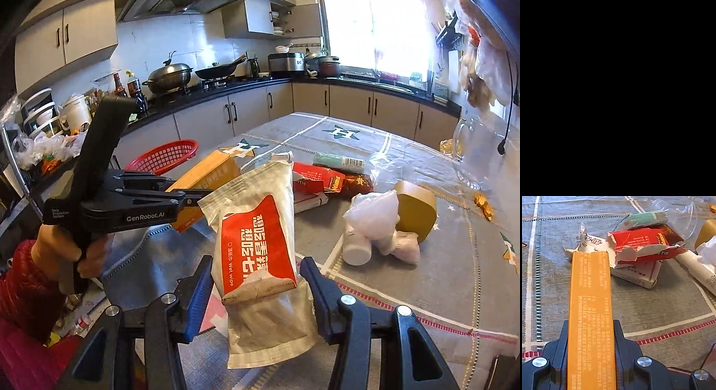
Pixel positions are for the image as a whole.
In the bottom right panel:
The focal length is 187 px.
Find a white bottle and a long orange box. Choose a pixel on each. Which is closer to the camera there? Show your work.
White bottle: pixel (706, 273), depth ≈ 20.2 cm
Long orange box: pixel (590, 318), depth ≈ 9.6 cm
Depths: 9.6 < 20.2
Closer: long orange box
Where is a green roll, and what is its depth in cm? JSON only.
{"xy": [645, 217], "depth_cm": 23.4}
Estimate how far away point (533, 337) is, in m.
0.156
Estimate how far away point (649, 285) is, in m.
0.204
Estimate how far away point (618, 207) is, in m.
0.365
